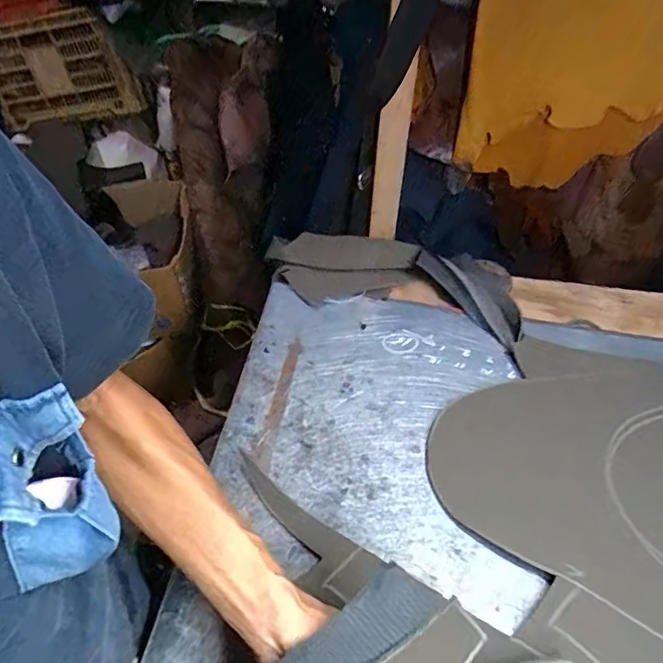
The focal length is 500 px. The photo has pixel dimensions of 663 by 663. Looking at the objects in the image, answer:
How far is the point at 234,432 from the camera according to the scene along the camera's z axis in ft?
1.811

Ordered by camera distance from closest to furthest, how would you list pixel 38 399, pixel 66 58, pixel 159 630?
1. pixel 38 399
2. pixel 159 630
3. pixel 66 58

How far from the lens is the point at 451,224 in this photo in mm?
1512

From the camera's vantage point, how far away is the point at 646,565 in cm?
47.1

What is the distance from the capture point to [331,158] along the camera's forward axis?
1.243 m

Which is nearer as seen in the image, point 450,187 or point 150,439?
point 150,439

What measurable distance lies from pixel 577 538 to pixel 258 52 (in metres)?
1.389

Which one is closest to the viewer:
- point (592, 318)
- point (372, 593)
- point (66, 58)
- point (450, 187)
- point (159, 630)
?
point (372, 593)

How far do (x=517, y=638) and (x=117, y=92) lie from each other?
1746 mm

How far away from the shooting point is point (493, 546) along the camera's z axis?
0.479 meters

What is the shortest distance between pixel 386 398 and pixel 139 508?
1.002 ft

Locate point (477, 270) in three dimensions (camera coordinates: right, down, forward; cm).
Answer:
(21.1, -8.8, 72.3)

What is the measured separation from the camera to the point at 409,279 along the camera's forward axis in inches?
27.73

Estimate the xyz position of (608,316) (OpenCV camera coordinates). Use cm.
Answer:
(38.0, -2.0, 68.9)

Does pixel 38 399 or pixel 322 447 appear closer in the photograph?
pixel 38 399

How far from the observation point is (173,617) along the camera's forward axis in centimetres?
42.8

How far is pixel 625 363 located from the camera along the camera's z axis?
622 millimetres

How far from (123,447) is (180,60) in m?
1.441

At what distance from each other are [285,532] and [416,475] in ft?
0.486

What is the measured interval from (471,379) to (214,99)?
1.240m

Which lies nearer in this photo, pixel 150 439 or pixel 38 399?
pixel 38 399

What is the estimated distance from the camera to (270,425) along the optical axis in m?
0.563

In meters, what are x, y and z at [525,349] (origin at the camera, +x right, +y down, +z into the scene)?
(0.246, 0.023, 0.636)
